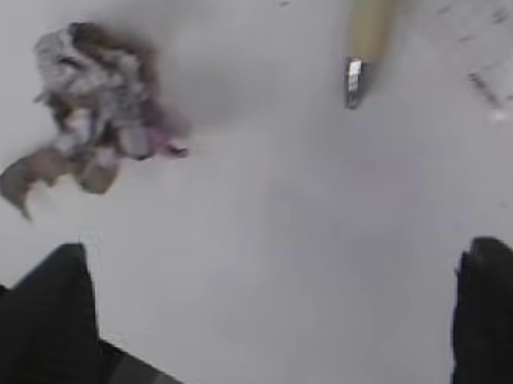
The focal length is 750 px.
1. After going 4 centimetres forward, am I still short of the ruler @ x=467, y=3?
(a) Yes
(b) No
a
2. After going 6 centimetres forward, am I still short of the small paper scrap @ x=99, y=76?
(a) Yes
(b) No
a
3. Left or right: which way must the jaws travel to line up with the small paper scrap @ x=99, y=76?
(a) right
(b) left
b
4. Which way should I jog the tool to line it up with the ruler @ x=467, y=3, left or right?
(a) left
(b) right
b
